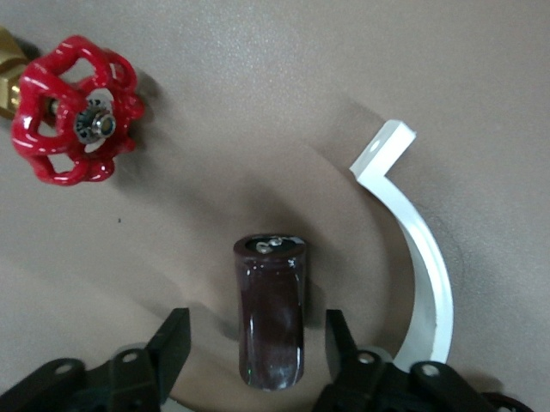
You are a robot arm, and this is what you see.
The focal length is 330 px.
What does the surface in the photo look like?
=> It is a plain, smooth grey-beige surface.
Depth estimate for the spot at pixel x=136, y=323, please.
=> approx. 16.6 centimeters
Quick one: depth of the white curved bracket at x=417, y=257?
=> approx. 13.6 centimeters
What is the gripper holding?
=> Nothing that can be seen
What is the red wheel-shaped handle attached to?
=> It is attached to a brass-coloured fitting at the left edge of the photo.
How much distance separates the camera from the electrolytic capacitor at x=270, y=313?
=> approx. 12.8 centimeters
